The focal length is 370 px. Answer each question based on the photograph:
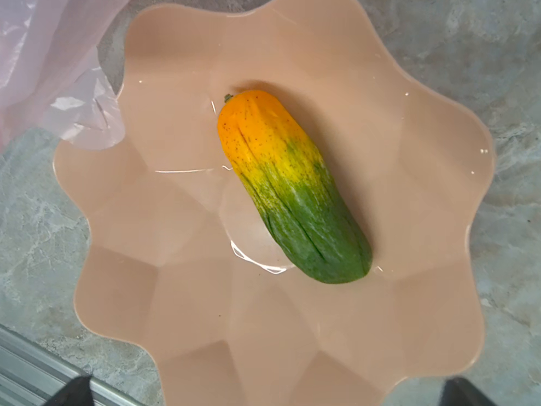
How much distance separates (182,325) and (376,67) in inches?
8.03

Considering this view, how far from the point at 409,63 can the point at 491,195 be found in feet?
0.303

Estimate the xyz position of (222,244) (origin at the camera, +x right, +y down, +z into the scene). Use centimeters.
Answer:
(-3.7, 2.9, 27.5)

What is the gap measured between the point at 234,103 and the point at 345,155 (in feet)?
0.249

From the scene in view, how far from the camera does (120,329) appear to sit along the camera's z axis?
0.251m

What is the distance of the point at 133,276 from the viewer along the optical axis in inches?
10.23

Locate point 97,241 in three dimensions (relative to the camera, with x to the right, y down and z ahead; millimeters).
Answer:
(-117, 23, 248)

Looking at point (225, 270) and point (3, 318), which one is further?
point (3, 318)

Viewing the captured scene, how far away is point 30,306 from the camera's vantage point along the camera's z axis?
0.346 meters

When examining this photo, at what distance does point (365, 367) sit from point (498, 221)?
0.392 feet

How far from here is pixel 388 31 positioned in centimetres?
22.5

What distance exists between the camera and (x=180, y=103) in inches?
9.21

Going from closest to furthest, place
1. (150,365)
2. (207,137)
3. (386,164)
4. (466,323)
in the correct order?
1. (466,323)
2. (386,164)
3. (207,137)
4. (150,365)

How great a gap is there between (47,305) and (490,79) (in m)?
0.389

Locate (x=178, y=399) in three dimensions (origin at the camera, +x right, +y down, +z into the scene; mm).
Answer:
(-60, 120, 246)

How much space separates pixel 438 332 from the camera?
200 millimetres

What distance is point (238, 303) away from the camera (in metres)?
0.274

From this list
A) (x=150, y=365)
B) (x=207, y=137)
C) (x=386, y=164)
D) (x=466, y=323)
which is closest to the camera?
(x=466, y=323)

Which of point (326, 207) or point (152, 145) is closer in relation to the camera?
point (326, 207)

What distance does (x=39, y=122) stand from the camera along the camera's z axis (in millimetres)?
153

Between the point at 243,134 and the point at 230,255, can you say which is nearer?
the point at 243,134

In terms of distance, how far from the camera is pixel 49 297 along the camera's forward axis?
33.7 cm

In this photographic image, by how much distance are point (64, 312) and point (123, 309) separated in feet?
0.400
